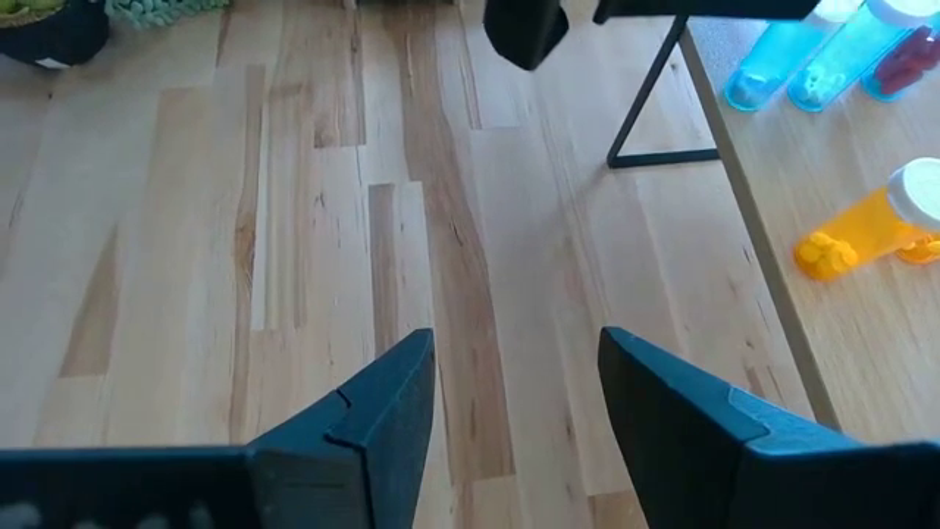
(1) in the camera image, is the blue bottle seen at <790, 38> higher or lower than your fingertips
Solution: The blue bottle seen at <790, 38> is higher in the camera image.
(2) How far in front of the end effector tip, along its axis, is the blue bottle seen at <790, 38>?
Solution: The remaining forward travel before the fingers are even with the blue bottle seen at <790, 38> is 15 cm.
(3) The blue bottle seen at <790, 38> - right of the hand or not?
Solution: Yes.
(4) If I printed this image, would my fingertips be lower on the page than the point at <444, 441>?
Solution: No.
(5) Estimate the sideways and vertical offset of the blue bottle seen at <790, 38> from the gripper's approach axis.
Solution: The in-plane displacement from the gripper axis to the blue bottle seen at <790, 38> amounts to 14 cm to the right and 8 cm up.
